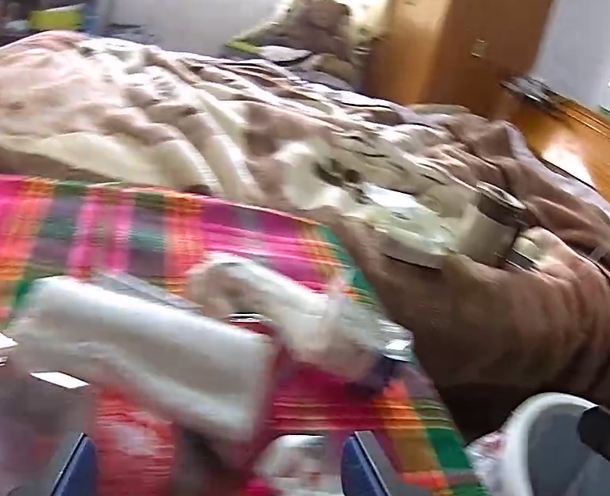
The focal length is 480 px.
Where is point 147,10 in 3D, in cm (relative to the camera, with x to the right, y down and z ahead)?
(-78.9, -132.2, 229.1)

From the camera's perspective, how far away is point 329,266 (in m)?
0.432

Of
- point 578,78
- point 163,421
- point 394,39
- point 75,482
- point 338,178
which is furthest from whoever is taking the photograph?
point 394,39

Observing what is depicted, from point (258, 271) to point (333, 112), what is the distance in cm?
114.7

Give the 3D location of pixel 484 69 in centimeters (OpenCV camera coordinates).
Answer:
(84.2, -83.1, 199.9)

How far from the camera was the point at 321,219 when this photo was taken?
0.669 meters

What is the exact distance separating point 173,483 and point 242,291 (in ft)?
0.537

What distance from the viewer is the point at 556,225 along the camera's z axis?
110.6 centimetres

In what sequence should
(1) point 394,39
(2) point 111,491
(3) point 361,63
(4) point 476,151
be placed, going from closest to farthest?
(2) point 111,491 < (4) point 476,151 < (1) point 394,39 < (3) point 361,63

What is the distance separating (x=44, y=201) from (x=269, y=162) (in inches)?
17.63

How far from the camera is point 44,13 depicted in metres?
1.810

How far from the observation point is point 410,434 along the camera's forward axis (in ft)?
0.928

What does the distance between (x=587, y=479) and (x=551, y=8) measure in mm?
2260

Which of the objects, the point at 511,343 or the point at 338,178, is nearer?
the point at 511,343

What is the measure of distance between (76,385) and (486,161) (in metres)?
1.383

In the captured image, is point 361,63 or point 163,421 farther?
point 361,63

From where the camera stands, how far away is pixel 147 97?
916 millimetres

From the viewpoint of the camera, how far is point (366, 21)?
2451 millimetres

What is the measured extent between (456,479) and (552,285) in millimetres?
616

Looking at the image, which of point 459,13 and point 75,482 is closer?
point 75,482

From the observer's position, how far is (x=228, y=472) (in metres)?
0.177

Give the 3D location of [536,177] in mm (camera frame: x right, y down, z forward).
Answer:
(684, -222, 1293)

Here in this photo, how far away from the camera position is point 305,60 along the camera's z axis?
2327 millimetres
